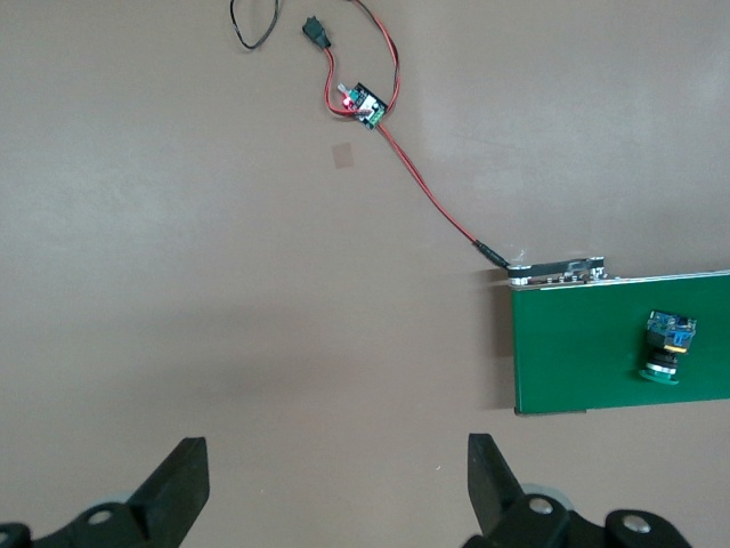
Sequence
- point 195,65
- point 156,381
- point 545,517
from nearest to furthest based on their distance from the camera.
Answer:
point 545,517 → point 195,65 → point 156,381

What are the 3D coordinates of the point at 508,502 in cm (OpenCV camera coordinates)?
(3.6, 5.8, 11.3)

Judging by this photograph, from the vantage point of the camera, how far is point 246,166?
56.2 centimetres

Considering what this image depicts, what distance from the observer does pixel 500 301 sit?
1.888ft

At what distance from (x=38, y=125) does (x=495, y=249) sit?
1.995 ft

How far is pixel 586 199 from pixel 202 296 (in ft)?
1.68

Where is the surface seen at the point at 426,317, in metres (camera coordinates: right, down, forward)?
(0.075, 0.051, 0.581)

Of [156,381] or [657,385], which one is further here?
[156,381]

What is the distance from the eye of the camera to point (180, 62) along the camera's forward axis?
0.55m

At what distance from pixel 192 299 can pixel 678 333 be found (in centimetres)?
58.9

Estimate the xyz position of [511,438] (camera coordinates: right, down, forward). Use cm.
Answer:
(19.4, 21.7, 59.8)

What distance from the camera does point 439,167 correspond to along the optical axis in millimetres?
556

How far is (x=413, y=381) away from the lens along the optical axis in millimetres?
592

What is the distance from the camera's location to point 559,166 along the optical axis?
1.811ft

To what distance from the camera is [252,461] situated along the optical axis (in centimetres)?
61.2

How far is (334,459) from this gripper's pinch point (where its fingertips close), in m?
0.48

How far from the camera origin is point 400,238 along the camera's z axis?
569 millimetres

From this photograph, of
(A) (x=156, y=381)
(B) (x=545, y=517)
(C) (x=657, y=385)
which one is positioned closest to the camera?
(B) (x=545, y=517)

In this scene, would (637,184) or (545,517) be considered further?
(637,184)

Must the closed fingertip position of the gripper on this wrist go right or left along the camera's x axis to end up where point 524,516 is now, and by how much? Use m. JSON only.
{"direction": "right", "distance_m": 0.046}

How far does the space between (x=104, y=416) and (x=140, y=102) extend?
425 mm

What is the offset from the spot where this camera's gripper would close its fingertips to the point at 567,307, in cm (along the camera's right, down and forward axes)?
(23.9, -2.9, 34.2)

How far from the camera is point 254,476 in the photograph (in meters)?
0.61

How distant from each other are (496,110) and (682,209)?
10.56 inches

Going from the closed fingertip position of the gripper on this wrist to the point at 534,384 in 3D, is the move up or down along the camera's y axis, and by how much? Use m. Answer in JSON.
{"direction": "down", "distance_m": 0.061}

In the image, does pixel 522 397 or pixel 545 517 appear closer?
pixel 545 517

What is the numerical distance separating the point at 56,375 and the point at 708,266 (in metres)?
0.88
